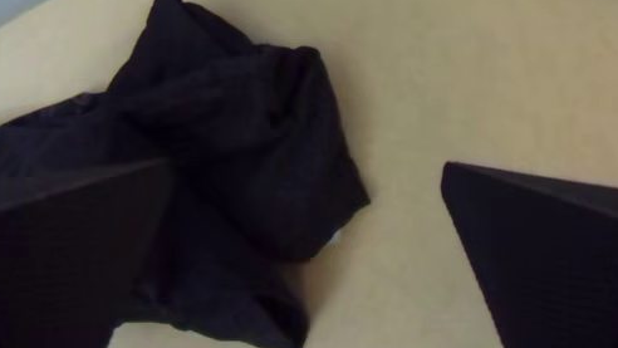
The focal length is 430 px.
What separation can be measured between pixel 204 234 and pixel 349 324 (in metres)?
0.11

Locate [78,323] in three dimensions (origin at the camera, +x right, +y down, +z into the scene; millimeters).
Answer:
(-43, 31, 71)

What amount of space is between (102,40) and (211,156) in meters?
0.16

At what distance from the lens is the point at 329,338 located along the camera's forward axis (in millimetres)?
264

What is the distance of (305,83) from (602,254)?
20.9 cm

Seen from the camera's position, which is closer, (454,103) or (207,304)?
(207,304)

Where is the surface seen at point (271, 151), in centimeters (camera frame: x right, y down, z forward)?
(-2.2, -1.3, 25.2)

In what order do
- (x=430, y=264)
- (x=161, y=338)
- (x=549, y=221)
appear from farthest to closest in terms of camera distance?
(x=161, y=338) → (x=430, y=264) → (x=549, y=221)

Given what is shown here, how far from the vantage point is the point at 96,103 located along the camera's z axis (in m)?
0.29

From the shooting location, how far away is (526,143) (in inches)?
9.94

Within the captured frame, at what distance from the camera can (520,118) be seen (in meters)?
0.25

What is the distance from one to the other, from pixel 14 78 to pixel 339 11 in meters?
0.31

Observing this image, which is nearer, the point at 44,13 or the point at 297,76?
the point at 297,76

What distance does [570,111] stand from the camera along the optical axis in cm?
24.8

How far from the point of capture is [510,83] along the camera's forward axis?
258 millimetres

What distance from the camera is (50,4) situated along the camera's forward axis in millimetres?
337

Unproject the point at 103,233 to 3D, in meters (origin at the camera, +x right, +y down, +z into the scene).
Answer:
(-0.039, 0.013, 0.077)

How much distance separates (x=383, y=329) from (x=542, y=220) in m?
0.21

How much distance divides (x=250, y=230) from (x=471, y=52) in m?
0.18

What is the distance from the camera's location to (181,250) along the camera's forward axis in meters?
0.24

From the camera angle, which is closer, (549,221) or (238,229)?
(549,221)

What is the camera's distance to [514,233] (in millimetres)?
78

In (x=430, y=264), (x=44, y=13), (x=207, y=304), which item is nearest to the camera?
(x=207, y=304)
